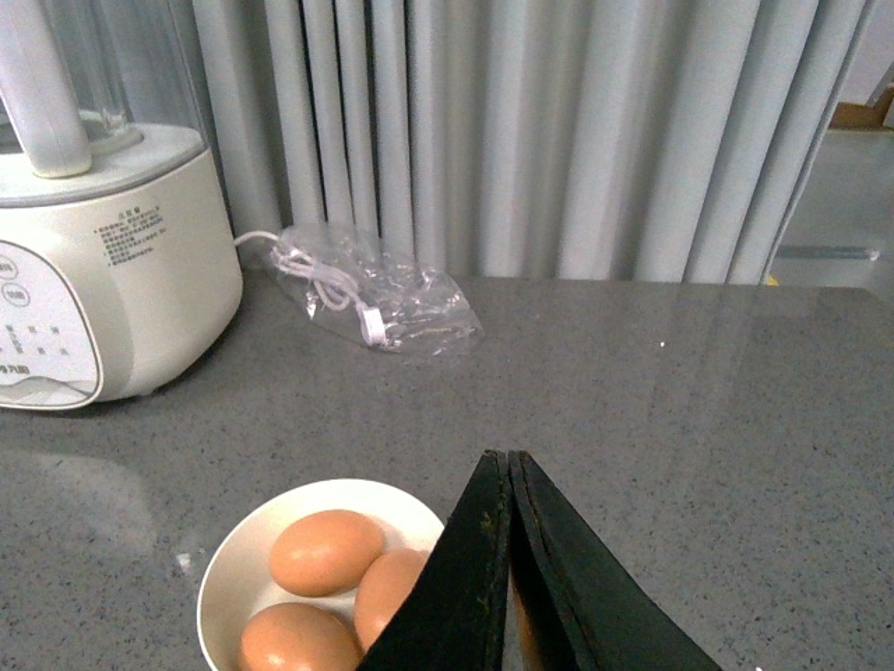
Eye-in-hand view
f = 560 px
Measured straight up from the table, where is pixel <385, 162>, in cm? 12.7
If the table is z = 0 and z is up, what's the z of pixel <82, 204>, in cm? 16.5
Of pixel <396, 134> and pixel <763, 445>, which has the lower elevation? pixel <763, 445>
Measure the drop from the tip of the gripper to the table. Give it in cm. 20.2
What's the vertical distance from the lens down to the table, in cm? 27.4
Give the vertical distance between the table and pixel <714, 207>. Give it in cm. 8.3
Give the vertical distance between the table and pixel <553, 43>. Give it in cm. 23.5
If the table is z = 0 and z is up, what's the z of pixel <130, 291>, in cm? 10.2
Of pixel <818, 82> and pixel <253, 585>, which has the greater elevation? pixel <818, 82>
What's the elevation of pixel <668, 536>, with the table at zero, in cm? 0.0
